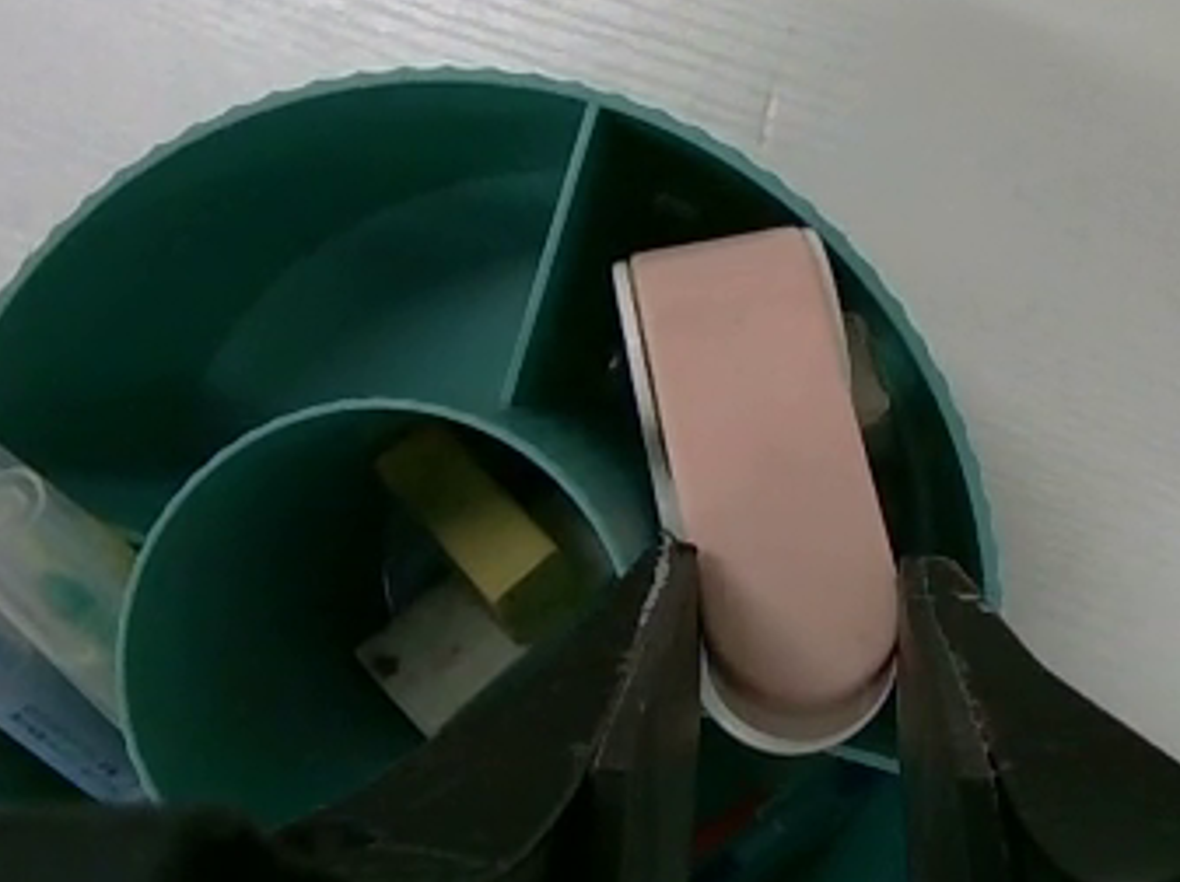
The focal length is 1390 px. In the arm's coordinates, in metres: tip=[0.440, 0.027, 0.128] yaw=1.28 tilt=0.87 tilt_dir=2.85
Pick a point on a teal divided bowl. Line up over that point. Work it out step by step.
Teal divided bowl: pixel (369, 257)
Spot straight below the gripper: (797, 582)
Error right in the picture ≈ -0.074 m
Error up in the picture ≈ 0.045 m
Picture right, in the arm's axes = (cos(yaw), sin(yaw)) = (cos(1.28), sin(1.28)) = (0.287, 0.958)
Picture up, in the arm's axes = (-sin(yaw), cos(yaw)) = (-0.958, 0.287)
Move = error right * picture right + error up * picture up = -0.074 * (0.287, 0.958) + 0.045 * (-0.958, 0.287) = (-0.064, -0.058) m
Goal = tip + move = (0.440, 0.027) + (-0.064, -0.058) = (0.376, -0.031) m
Distance to move = sqrt((-0.064)^2 + (-0.058)^2) = 0.086 m
Already lined up (within 0.02 m)? 0.086 >= 0.02, so no
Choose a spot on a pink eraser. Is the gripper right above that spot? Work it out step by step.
Pink eraser: pixel (733, 334)
Spot straight below the gripper: (797, 582)
Error right in the picture ≈ -0.007 m
Error up in the picture ≈ 0.027 m
Picture right, in the arm's axes = (cos(yaw), sin(yaw)) = (cos(1.28), sin(1.28)) = (0.287, 0.958)
Picture up, in the arm's axes = (-sin(yaw), cos(yaw)) = (-0.958, 0.287)
Move = error right * picture right + error up * picture up = -0.007 * (0.287, 0.958) + 0.027 * (-0.958, 0.287) = (-0.028, 0.001) m
Goal = tip + move = (0.440, 0.027) + (-0.028, 0.001) = (0.412, 0.028) m
Distance to move = sqrt((-0.028)^2 + 0.001^2) = 0.028 m
Lined up (within 0.02 m)? 0.028 >= 0.02, so no
